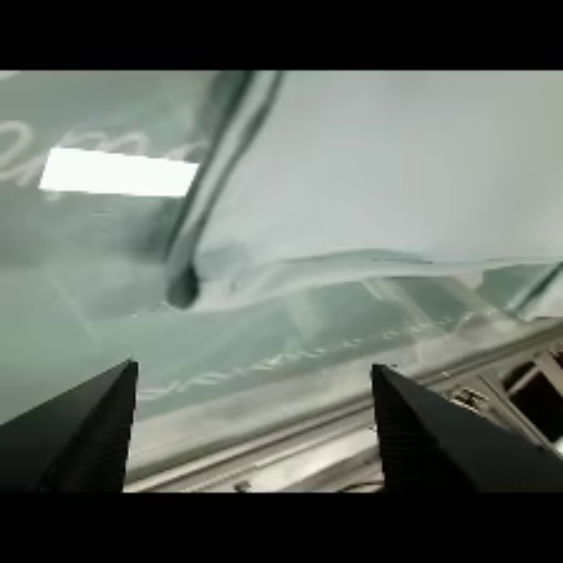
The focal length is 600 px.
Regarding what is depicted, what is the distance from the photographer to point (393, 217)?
0.863ft

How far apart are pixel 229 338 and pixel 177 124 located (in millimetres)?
119

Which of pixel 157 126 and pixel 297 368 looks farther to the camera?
pixel 297 368

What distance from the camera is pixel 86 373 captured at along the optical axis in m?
0.219

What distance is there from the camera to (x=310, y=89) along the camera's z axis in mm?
178

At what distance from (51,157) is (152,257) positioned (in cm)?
5.4

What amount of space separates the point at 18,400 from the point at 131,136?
10.8 centimetres

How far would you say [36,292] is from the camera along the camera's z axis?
0.177 m

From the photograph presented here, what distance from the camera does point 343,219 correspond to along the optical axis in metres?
0.242

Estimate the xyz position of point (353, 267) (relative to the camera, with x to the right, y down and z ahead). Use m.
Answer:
(0.041, -0.011, 0.276)

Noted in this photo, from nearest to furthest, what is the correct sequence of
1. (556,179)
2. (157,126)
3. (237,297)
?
(157,126), (237,297), (556,179)

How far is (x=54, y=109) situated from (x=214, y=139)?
4.8 centimetres

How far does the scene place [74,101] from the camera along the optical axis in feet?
0.459

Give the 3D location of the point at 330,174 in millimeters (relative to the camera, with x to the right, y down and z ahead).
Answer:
(24, -42, 216)

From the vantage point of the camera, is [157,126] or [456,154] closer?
[157,126]

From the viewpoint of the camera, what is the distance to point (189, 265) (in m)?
0.208

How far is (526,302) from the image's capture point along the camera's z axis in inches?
19.23

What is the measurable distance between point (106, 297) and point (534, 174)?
0.763 feet

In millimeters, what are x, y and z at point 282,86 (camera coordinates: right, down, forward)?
(6, -58, 172)

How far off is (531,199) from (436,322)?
0.338 ft

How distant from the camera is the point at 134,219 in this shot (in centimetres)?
17.8

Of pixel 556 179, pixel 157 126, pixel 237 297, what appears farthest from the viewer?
pixel 556 179

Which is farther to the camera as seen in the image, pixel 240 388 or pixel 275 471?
pixel 275 471
